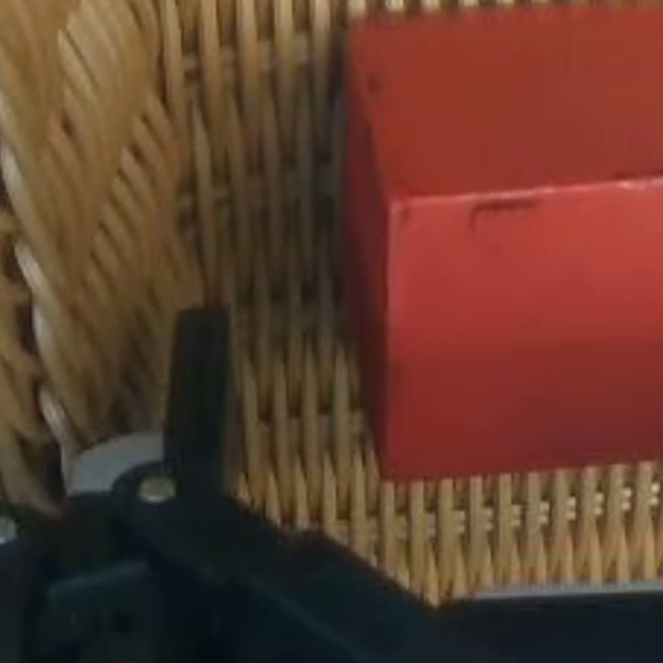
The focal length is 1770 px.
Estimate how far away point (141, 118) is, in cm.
26.3
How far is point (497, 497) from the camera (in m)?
0.335
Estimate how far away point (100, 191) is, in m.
0.243
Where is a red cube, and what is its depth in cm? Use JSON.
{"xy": [553, 179], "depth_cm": 23.2}
